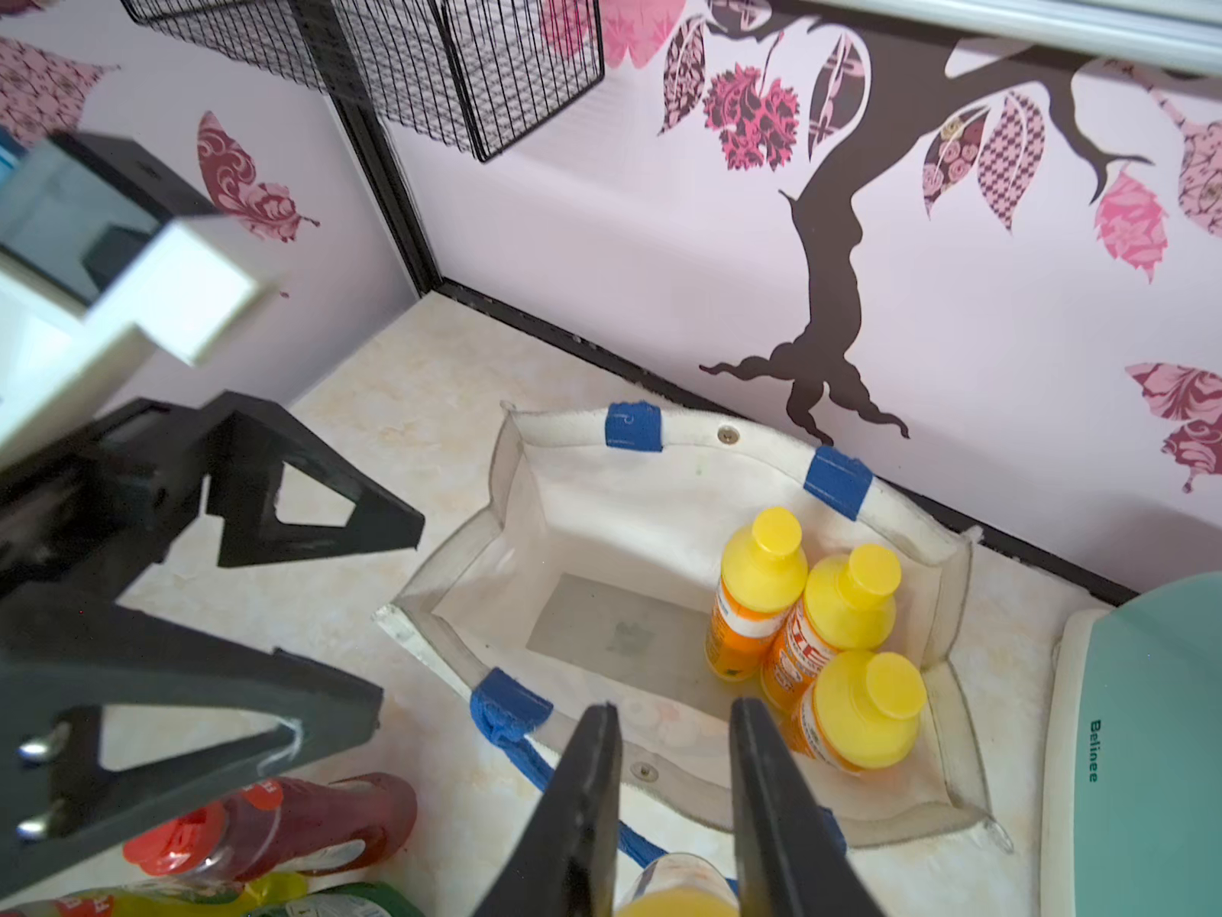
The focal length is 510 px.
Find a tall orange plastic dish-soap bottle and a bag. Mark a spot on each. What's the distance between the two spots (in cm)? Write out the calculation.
Tall orange plastic dish-soap bottle: at (764, 562), depth ≈ 30.5 cm
Bag: at (631, 529), depth ≈ 45.0 cm
Offset in the image plane ≈ 9.2 cm
Depth offset = 45.0 − 30.5 = 14.5 cm
Straight-line distance = √(offset in the image plane² + depth offset²) = √(9.2² + 14.5²) = 17.2 cm
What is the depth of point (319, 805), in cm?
30.4
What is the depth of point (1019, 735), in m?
0.448
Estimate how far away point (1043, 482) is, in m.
0.540
